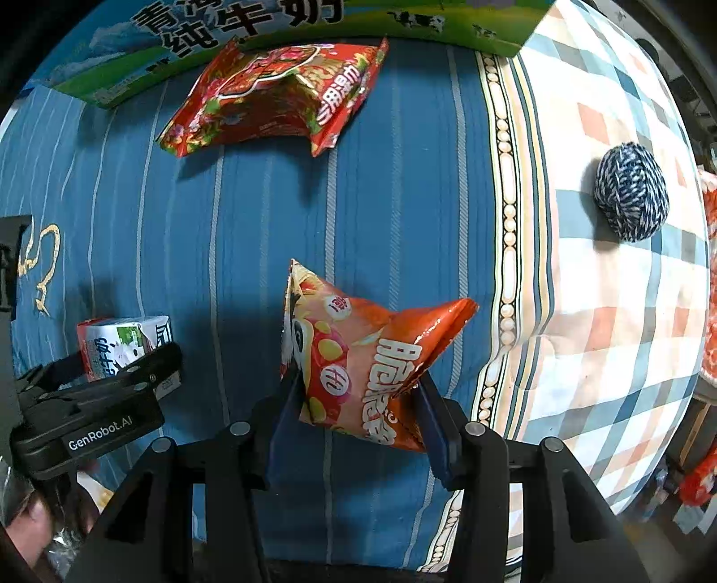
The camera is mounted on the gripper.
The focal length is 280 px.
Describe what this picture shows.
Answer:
A black gripper is around an orange and pink snack bag on a blue striped cloth, with a red snack bag, cartons and a ball of yarn nearby.
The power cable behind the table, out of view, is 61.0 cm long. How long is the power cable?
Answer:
61.0 cm
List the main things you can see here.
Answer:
Snack bags, cartons, yarn ball, cloth, black grippers
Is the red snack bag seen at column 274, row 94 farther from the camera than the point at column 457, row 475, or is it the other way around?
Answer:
the red snack bag seen at column 274, row 94
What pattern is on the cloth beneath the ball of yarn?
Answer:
It has a checked pattern in blue, peach and white.
